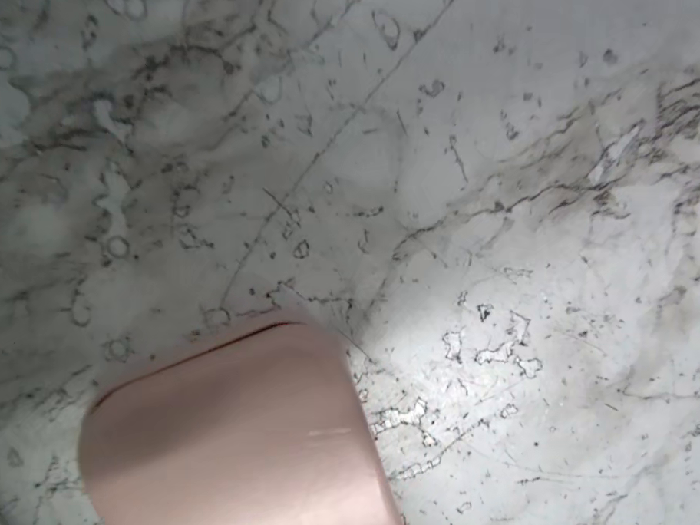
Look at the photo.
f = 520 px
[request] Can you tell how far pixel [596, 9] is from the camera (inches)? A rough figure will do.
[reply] ~6 inches
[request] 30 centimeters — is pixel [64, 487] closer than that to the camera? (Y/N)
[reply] Y
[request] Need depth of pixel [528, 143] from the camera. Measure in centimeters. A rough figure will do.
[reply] ~15 centimeters
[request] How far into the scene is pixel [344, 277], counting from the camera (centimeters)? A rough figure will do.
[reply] ~15 centimeters
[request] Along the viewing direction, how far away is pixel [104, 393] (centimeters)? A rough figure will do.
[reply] ~15 centimeters
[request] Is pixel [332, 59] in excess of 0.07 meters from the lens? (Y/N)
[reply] Y
